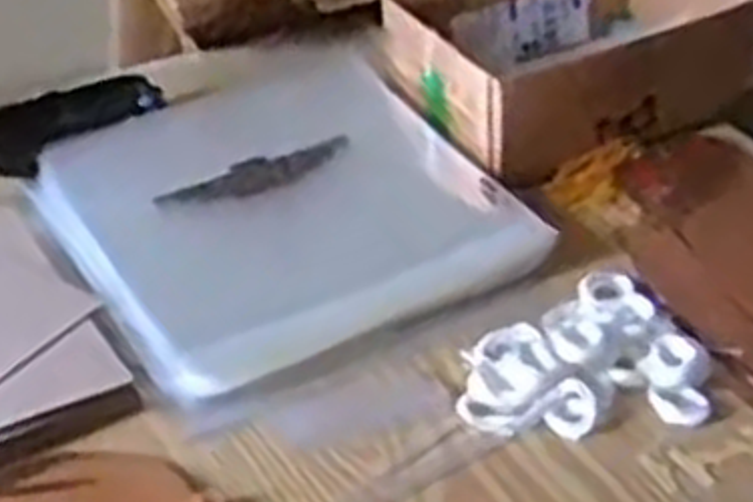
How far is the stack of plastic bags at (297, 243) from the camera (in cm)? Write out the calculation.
Edge pixels: (26, 190), (555, 243)
True size ~ 28.6 cm
Size in the image = sqrt((555 - 26)**2 + (243 - 190)**2) = 532 px
Focal length ~ 1410 px
Depth = focal length * true size / size in the image = 1410 * 28.6 / 532 = 75.8 cm
